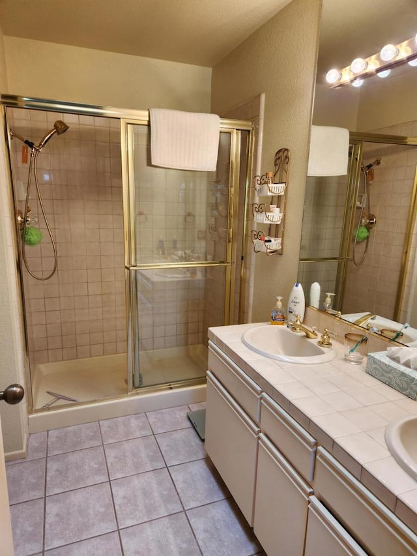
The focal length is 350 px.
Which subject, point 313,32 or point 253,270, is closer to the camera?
point 313,32

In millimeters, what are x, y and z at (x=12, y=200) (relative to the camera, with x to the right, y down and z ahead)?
(-1140, -450, 2020)

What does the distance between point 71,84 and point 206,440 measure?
269cm

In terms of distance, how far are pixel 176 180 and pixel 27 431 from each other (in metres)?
1.90

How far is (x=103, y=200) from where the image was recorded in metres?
3.02

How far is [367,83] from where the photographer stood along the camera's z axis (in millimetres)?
1563

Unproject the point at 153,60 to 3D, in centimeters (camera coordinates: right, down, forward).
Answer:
(-44, -176, 281)

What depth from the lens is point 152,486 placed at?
1.87m

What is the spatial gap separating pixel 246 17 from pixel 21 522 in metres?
3.00

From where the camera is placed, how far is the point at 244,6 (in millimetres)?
1993

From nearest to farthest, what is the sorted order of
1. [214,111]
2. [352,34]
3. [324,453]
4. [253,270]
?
[324,453] < [352,34] < [253,270] < [214,111]

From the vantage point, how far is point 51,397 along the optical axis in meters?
2.67

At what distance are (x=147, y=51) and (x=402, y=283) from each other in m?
2.48

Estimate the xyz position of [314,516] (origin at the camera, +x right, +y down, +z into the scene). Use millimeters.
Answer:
(325, 732, 1068)

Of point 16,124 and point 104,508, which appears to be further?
point 16,124

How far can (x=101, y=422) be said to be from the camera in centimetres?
241

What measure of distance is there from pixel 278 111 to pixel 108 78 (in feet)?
4.77

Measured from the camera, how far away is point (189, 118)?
2162mm

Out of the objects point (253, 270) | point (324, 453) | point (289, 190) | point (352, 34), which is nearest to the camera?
point (324, 453)

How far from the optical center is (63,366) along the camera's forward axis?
3129 millimetres

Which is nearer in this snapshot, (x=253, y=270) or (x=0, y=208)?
(x=0, y=208)

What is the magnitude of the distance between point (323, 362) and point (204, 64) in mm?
2632

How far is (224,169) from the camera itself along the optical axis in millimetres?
2447
